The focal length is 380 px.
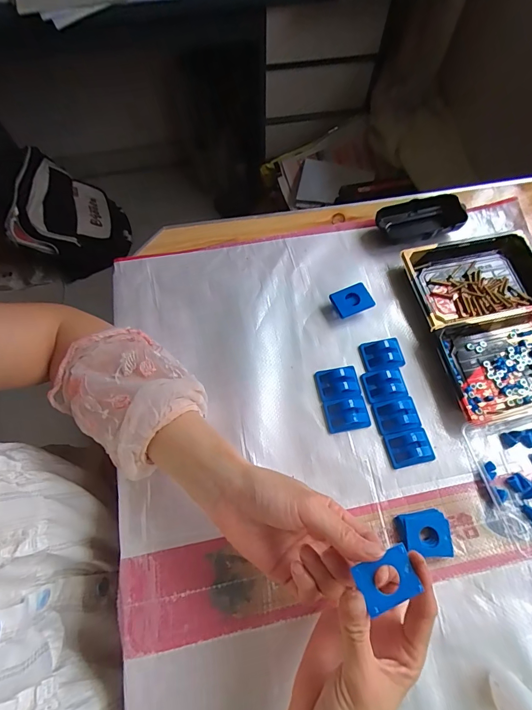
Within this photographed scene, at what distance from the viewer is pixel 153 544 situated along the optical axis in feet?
1.136

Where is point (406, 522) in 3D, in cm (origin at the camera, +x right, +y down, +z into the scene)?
(13.1, 15.6, 34.7)

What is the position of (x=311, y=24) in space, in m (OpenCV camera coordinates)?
(0.107, -0.765, 0.876)

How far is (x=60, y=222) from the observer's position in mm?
1305

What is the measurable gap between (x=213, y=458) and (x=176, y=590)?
12.6 cm

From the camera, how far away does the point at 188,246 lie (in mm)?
486

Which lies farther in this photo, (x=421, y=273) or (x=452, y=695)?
(x=421, y=273)

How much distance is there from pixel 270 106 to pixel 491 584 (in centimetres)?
128.9

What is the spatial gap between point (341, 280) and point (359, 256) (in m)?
0.050

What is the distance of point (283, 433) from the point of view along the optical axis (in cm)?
38.5

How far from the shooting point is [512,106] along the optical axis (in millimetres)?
1134

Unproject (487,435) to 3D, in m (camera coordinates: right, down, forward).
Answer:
(0.230, 0.084, 0.386)

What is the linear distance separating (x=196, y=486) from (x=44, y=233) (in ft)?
4.237

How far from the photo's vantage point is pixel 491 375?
41.2 centimetres

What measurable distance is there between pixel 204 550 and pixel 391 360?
0.871 ft

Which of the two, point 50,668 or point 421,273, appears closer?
point 50,668

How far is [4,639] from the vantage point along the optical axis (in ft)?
0.915

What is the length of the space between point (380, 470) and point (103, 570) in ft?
1.053

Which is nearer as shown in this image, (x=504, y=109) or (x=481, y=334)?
(x=481, y=334)

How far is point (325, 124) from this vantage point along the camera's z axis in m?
1.139

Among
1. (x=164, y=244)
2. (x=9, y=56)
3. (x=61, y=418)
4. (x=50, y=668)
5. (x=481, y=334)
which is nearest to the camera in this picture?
(x=50, y=668)

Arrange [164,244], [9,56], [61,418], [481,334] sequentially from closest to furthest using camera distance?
[481,334] < [164,244] < [61,418] < [9,56]

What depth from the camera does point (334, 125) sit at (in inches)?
44.95
